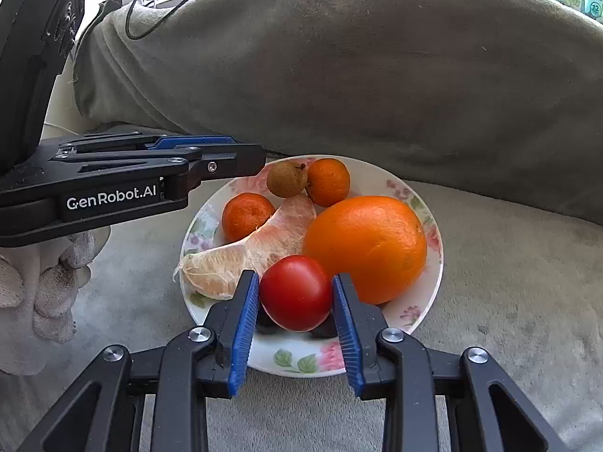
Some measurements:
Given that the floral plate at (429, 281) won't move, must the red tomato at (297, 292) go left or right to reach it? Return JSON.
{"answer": "right"}
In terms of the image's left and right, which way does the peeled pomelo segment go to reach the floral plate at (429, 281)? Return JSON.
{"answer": "right"}
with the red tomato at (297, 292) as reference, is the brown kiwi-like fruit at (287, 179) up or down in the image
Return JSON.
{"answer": "up"}
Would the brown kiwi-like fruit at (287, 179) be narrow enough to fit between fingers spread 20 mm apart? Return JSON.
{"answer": false}
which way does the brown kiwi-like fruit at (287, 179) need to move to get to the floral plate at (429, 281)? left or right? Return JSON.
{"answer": "right"}
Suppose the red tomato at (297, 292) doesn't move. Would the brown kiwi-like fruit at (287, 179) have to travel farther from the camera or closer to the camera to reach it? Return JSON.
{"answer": "closer"}
